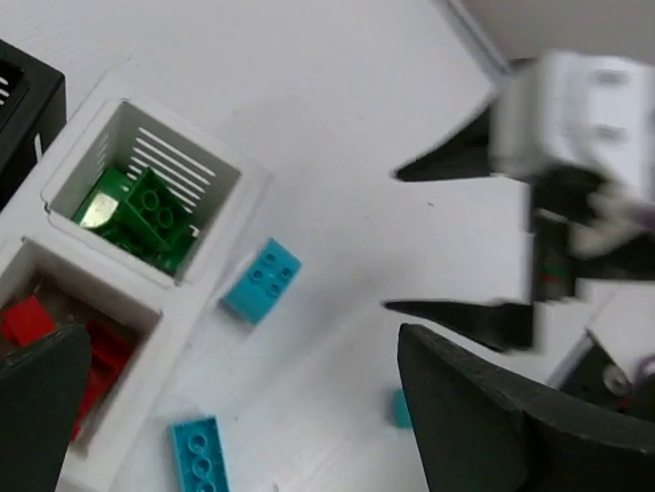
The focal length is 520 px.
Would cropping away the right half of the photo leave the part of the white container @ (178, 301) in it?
Yes.
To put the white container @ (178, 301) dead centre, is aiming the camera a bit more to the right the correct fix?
No.
